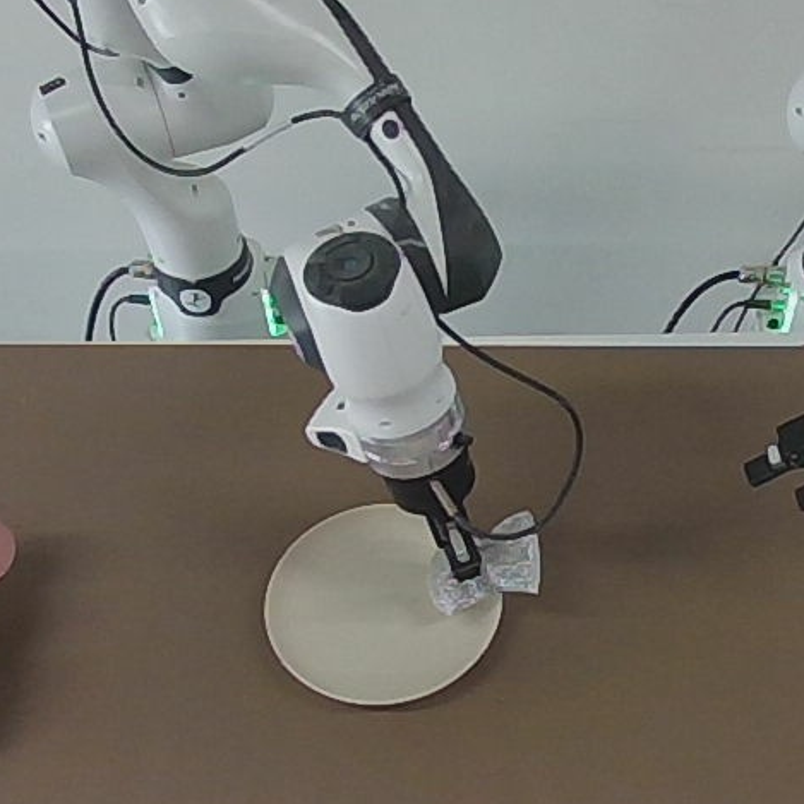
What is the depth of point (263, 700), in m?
0.972
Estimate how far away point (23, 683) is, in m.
0.976
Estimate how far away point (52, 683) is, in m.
0.977
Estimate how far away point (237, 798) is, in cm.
91.8
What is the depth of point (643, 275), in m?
1.958
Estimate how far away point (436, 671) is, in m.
0.986
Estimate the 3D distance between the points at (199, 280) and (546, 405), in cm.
45.4
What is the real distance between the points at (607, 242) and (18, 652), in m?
1.284
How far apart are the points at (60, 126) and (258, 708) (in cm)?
62.9
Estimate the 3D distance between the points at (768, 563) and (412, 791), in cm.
42.7
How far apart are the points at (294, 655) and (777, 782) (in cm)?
45.7
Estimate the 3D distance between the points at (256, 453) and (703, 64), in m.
0.984
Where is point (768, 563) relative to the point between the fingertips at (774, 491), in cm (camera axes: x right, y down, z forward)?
3.3, 6.5, 16.6
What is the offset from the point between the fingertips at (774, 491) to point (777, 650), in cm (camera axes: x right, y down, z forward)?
2.8, 14.8, 10.6
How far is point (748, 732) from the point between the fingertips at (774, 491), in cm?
22.5
